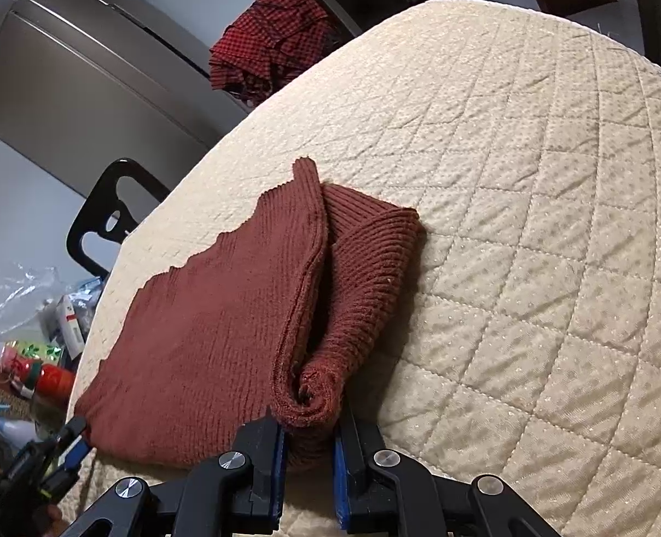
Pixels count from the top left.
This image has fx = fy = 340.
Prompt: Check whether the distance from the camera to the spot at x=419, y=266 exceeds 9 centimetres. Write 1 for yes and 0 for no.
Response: 1

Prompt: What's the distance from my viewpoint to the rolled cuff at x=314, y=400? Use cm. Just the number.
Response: 10.2

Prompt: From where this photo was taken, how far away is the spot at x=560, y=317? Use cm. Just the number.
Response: 9.5

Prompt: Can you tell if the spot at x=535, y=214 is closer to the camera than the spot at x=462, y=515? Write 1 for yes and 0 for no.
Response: 0

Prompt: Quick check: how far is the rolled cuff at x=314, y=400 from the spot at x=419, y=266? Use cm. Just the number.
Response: 7.8

